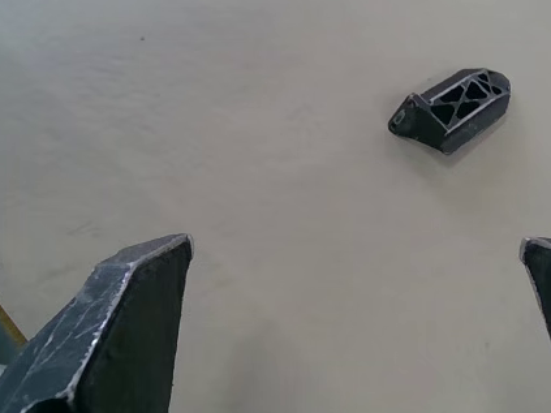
Depth-wise, which is further back, point 150,192 or point 84,3? I think point 84,3.
Please report the distance between the lens and point 175,220. Approximately 15.4 centimeters.
Tell me how far it is between point 175,220 and point 164,172. They're about 1.9 centimeters apart.
Distance between point 349,134 and point 227,293 please Best guess: 7.7 centimeters.
What is the distance between the camera and point 407,111? Looks like 19.0 centimeters.
Calculate the distance from point 84,3 to point 407,111. I get 13.2 centimeters.
How far does point 349,134 lie from the point of view of this shot? I'd say 18.5 centimeters.
How far is point 227,293 from me, looking through this camera? 14.2 centimeters.
